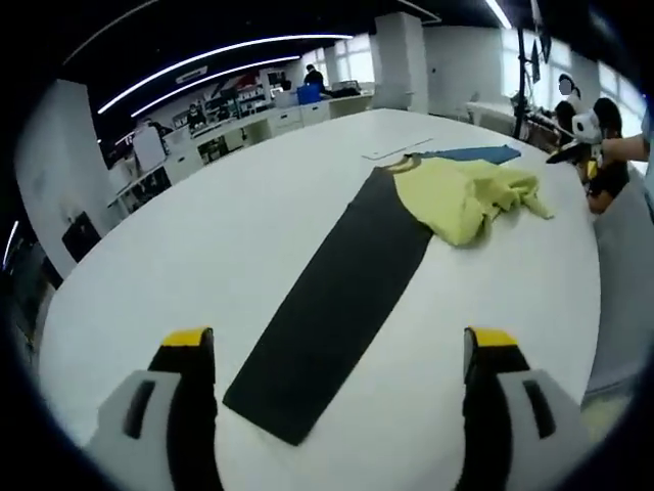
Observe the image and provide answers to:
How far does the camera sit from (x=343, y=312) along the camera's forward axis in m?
0.214

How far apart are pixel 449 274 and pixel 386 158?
1.224ft

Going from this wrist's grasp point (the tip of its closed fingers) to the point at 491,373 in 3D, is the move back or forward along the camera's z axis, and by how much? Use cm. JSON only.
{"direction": "back", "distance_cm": 6.8}

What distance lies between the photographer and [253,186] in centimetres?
48.8

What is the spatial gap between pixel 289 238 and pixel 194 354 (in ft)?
0.839

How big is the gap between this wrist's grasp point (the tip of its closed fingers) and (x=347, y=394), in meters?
0.087

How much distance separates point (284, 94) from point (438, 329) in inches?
122.24

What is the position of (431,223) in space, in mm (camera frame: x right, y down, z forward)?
(135, -24, 284)

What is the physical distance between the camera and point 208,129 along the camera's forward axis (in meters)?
3.673

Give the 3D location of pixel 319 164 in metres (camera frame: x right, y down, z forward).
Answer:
(-0.044, -0.194, 0.525)

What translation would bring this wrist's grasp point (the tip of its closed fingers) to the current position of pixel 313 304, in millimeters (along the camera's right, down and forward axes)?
(-23, 19, 102)

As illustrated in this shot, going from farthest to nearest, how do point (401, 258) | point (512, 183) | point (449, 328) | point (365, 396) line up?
point (512, 183), point (401, 258), point (449, 328), point (365, 396)

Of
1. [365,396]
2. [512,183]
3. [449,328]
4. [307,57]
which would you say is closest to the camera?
[365,396]

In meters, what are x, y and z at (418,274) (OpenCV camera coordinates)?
(0.095, 0.040, 0.236)

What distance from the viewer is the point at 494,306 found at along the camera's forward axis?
184mm

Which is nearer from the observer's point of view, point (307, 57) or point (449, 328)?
point (449, 328)

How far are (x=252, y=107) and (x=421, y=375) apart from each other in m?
6.333

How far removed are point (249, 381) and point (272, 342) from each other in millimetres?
49

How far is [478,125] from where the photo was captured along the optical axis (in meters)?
1.857

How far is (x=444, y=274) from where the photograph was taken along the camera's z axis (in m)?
0.229

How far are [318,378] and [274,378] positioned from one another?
0.042 m

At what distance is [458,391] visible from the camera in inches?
5.17

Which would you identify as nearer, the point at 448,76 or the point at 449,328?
the point at 449,328

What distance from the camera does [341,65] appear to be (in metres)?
4.676

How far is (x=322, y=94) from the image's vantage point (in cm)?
236.8

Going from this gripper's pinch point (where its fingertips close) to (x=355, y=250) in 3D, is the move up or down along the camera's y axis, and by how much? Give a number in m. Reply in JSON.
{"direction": "up", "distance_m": 0.038}

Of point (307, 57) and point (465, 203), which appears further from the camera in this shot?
point (307, 57)
